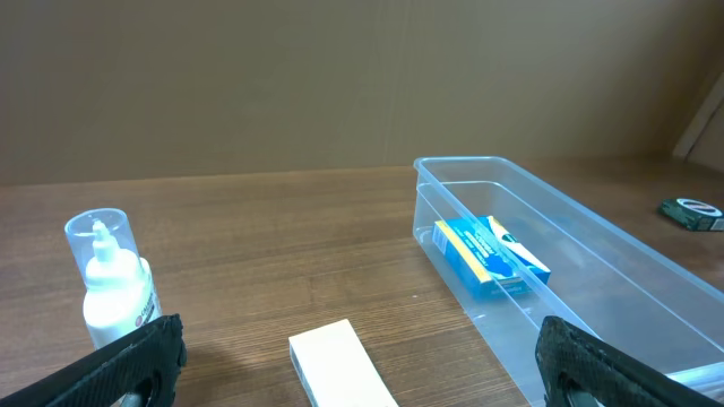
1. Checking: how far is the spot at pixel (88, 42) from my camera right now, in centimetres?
44
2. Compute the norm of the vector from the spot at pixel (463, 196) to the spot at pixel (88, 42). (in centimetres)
50
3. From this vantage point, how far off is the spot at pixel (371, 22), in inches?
21
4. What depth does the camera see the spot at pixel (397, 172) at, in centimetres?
65
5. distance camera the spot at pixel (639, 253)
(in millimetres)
304
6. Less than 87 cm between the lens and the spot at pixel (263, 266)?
yes
